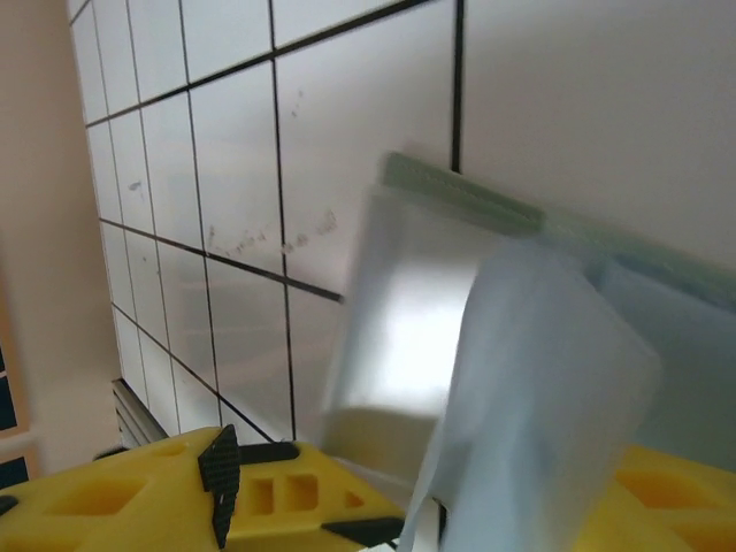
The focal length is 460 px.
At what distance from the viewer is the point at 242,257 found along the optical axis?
9.89 inches

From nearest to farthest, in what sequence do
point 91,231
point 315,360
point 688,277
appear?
point 688,277
point 315,360
point 91,231

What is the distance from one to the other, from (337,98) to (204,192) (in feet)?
0.462

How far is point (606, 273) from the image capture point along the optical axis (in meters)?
0.105

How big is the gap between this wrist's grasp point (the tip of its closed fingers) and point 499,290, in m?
0.050

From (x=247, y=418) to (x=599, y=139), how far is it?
0.252 m

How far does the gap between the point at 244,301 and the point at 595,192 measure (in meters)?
0.199

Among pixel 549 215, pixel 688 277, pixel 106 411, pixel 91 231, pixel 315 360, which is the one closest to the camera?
pixel 688 277

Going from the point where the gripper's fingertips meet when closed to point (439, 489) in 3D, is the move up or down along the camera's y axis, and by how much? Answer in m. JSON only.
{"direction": "down", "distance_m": 0.027}

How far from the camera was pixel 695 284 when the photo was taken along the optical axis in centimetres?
9.2

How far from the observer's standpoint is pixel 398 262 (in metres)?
0.157

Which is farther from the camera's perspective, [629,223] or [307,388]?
[307,388]

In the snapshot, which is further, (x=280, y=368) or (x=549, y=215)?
(x=280, y=368)

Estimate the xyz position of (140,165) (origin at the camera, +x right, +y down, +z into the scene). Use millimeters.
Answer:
(-183, -93, 363)

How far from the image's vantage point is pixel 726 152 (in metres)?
0.085

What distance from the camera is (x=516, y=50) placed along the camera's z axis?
0.113 meters

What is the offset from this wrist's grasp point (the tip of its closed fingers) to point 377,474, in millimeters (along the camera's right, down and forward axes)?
(2, 45, 93)

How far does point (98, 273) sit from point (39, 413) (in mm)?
196

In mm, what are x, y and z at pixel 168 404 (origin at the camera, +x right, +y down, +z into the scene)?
(-187, 116, 424)

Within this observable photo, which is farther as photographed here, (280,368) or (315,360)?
(280,368)

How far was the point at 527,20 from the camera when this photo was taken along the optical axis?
0.109 metres

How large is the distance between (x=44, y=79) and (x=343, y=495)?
1.950ft

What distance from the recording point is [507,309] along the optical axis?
0.371 feet

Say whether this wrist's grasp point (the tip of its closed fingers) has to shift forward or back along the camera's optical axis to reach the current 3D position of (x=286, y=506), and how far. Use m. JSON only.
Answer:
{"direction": "forward", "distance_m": 0.034}

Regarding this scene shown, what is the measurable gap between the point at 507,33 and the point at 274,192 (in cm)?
12.9

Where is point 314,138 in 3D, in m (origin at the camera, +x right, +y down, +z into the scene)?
(-0.021, -0.057, 0.182)

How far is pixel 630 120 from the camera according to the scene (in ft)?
0.316
